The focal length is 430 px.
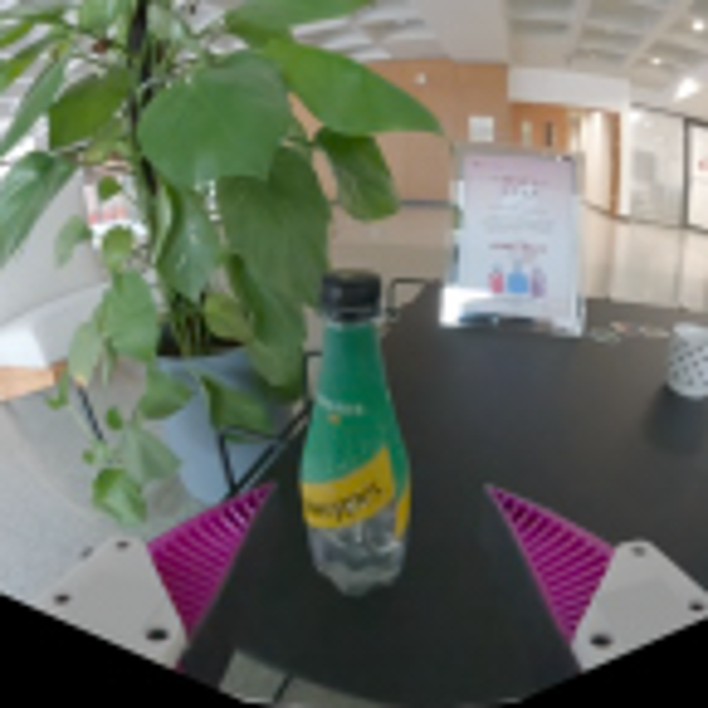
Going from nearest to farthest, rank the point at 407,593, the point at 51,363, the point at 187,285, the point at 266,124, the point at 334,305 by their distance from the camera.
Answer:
the point at 334,305 → the point at 407,593 → the point at 266,124 → the point at 187,285 → the point at 51,363

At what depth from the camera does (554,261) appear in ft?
2.181

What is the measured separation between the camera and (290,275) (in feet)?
1.820

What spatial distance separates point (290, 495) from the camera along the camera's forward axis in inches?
13.85

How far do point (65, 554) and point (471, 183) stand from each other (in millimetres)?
1111

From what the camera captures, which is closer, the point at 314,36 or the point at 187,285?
the point at 187,285

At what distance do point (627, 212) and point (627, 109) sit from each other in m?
2.016

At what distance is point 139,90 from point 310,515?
69.4 cm

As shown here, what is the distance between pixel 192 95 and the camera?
1.265 feet

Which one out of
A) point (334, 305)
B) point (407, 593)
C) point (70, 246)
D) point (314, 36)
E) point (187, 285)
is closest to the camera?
point (334, 305)

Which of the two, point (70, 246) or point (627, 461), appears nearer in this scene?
point (627, 461)

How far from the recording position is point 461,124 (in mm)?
6616

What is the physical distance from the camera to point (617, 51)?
4294 millimetres

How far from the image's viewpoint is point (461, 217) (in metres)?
0.707

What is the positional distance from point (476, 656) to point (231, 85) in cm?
53.4

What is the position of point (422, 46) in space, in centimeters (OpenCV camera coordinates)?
(105.7, -508.4, 566.6)

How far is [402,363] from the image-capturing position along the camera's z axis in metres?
0.590

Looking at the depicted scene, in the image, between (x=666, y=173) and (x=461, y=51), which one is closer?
(x=461, y=51)

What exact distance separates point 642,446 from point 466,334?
36.7cm

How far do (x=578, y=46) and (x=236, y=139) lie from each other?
721.2 centimetres

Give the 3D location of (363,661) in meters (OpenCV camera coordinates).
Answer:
(0.002, 0.184, 0.204)

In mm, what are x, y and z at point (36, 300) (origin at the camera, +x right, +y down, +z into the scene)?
(-1062, -158, 1111)

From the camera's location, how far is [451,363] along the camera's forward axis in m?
0.586
